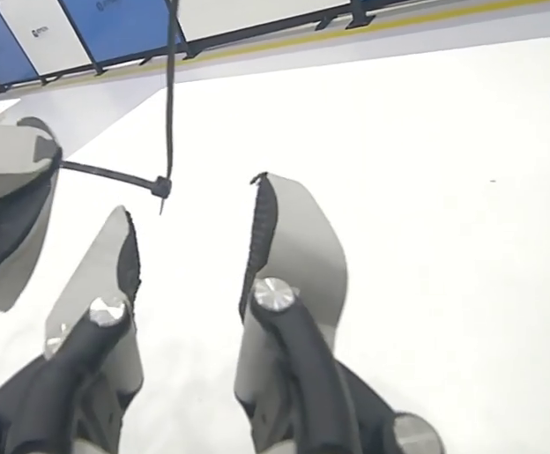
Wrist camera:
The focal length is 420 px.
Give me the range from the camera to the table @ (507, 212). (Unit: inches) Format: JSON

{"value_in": 11}

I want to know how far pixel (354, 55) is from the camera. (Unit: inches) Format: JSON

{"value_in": 84}

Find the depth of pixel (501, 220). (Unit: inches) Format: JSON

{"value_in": 11}

